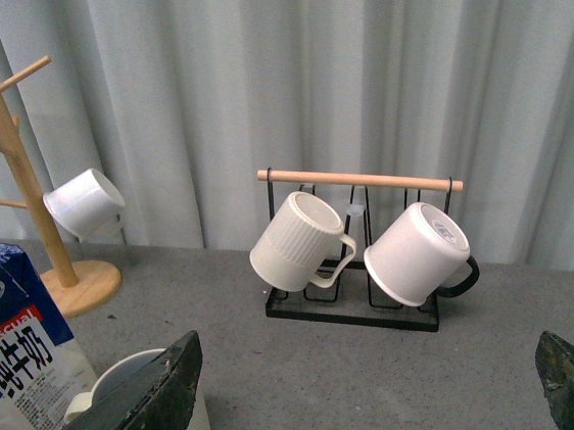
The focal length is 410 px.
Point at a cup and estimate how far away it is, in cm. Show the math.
Pixel: (304, 230)
Edges: (278, 288), (332, 209)
Span in pixels = sqrt((332 - 278)^2 + (288 - 209)^2) = 96 px
True span: about 11.5 cm
Depth = focal length * true span / span in pixels = 410 * 11.5 / 96 = 49.1 cm
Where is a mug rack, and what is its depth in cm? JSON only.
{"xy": [354, 300], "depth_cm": 56.6}
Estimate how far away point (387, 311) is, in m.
0.544
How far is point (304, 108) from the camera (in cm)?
59.2
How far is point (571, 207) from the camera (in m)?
0.628
